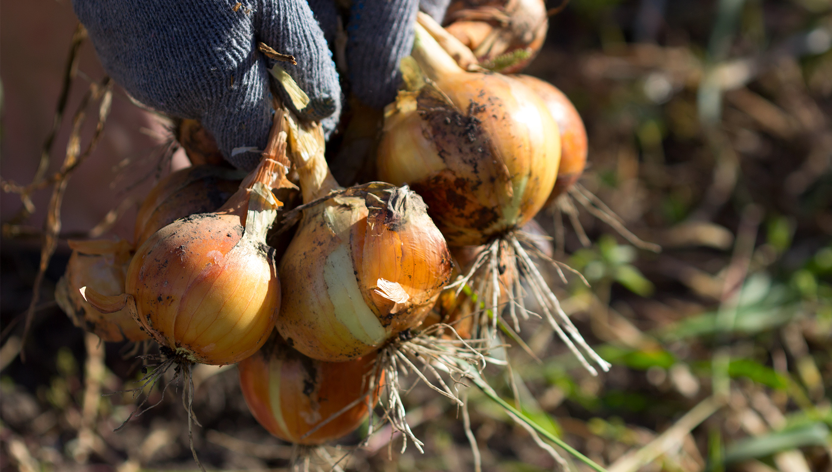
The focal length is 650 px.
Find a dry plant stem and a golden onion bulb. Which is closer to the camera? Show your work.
Dry plant stem: pixel (62, 182), depth ≈ 32.4 cm
Golden onion bulb: pixel (356, 263), depth ≈ 24.4 cm
Compare the depths: 24.4 < 32.4
Closer to the camera: golden onion bulb
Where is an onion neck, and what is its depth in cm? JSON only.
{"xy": [263, 176], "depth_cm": 26.0}
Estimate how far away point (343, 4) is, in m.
0.291
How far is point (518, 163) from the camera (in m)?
0.267
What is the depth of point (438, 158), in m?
0.266
